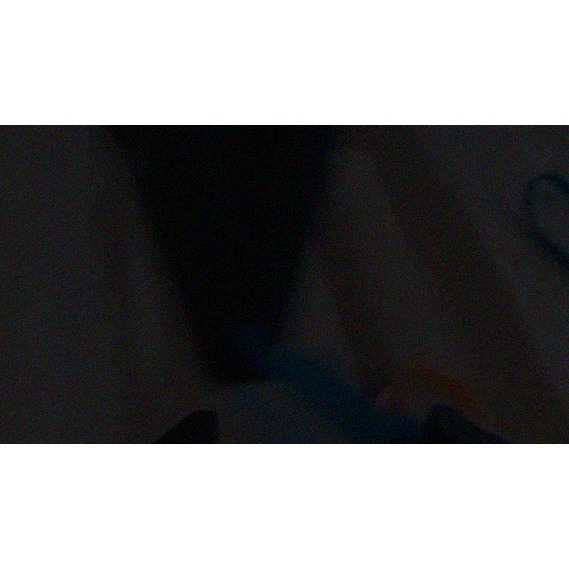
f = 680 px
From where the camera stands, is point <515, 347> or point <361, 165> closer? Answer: point <515, 347>
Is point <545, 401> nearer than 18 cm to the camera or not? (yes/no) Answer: No.
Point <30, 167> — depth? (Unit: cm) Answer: 33
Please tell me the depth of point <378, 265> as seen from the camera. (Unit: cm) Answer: 32
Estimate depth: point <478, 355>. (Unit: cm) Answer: 30
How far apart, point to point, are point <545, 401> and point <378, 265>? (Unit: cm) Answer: 10
